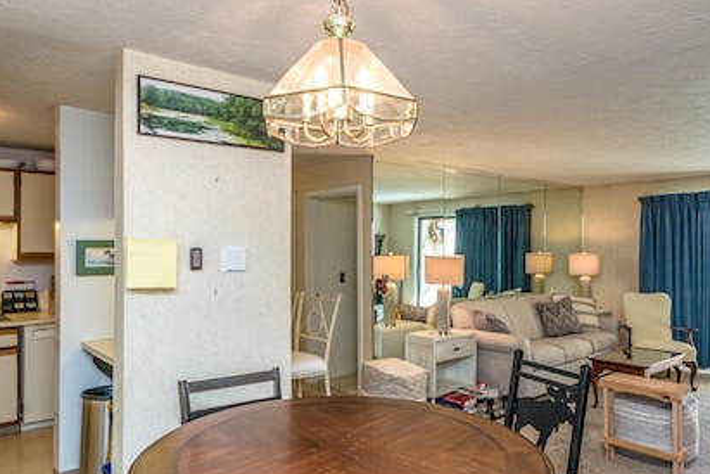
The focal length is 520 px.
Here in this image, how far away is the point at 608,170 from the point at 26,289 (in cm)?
580

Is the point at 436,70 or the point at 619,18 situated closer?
the point at 619,18

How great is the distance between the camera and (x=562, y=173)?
603cm

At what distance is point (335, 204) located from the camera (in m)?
5.86

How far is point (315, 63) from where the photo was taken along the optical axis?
4.74 ft

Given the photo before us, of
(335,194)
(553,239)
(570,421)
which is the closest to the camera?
(570,421)

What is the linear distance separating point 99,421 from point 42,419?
154cm

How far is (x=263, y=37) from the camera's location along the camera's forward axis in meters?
2.17

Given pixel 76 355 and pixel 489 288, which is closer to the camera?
pixel 76 355

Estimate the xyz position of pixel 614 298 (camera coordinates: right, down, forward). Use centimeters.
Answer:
(348, 83, 701)

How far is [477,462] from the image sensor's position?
56.2 inches

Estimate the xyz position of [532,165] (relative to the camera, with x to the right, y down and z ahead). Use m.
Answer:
(1.82, -0.73, 5.39)

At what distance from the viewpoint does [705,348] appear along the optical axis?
597 centimetres

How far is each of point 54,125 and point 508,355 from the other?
4155 millimetres

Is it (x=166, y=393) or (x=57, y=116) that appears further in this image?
(x=57, y=116)

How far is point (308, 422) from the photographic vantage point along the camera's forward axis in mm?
1772

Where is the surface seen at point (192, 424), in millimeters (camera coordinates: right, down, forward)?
(-549, 635, 1749)

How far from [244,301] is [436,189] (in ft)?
11.1

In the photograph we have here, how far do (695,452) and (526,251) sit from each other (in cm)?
331

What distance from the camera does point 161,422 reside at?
92.2 inches

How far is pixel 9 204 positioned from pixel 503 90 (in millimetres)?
3812

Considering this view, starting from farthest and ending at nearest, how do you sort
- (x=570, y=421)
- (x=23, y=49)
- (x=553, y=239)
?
(x=553, y=239) > (x=23, y=49) > (x=570, y=421)

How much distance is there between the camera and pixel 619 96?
3005mm
